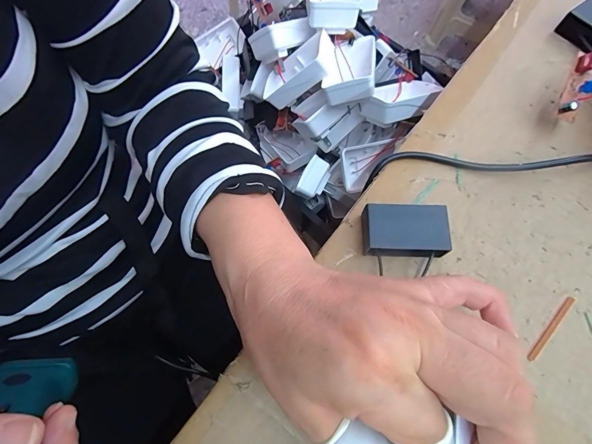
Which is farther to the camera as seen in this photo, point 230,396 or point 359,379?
point 230,396

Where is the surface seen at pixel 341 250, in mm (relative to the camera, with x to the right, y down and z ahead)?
(29, 19, 214)

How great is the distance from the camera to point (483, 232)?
220 mm

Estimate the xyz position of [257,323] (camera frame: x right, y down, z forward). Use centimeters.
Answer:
(-1.7, 4.5, 14.4)

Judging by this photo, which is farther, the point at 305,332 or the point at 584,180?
the point at 584,180

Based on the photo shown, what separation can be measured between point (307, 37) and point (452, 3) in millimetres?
1245

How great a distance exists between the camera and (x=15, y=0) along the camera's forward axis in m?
0.167

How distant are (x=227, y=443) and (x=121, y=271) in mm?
208

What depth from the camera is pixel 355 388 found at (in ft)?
0.362

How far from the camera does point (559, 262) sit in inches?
8.44

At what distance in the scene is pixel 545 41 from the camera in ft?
0.970

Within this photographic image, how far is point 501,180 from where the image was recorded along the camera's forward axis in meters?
0.236

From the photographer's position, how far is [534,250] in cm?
21.7

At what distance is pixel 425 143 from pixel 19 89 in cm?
25.2

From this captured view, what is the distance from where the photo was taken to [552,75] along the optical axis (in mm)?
276

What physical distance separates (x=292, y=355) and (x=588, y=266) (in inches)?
7.96

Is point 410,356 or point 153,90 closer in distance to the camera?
point 410,356

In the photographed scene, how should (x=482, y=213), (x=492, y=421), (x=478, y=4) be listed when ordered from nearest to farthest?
1. (x=492, y=421)
2. (x=482, y=213)
3. (x=478, y=4)

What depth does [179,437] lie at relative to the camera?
168 mm

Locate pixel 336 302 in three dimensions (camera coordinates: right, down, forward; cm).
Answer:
(1.6, 3.3, 13.5)

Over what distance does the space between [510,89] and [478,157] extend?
7.1 cm

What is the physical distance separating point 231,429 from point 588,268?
232 mm

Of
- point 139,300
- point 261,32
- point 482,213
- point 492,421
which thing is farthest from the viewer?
point 261,32
